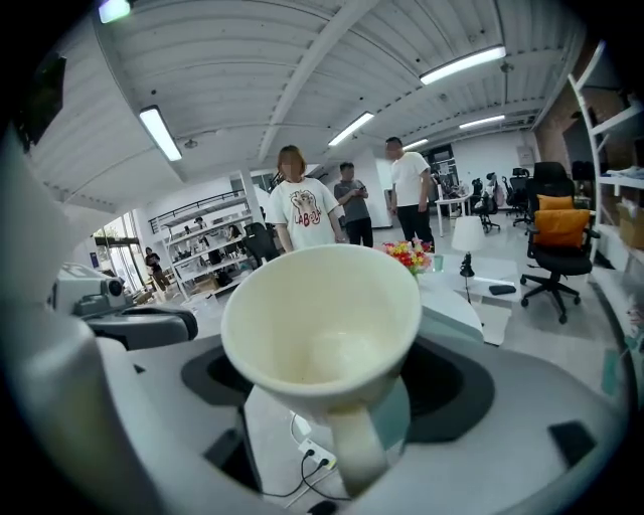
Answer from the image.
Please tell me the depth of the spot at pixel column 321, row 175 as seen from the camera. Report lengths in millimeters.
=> The depth is 5213 mm.
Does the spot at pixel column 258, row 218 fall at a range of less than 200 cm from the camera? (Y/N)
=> N
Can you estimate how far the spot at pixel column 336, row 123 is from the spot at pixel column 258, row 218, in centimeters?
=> Approximately 279.2 cm.
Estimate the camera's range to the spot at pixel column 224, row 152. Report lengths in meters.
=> It's roughly 2.446 m from the lens.
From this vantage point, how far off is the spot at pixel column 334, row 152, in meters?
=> Approximately 4.207 m.
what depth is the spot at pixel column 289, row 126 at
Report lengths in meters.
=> 2.156 m, roughly.
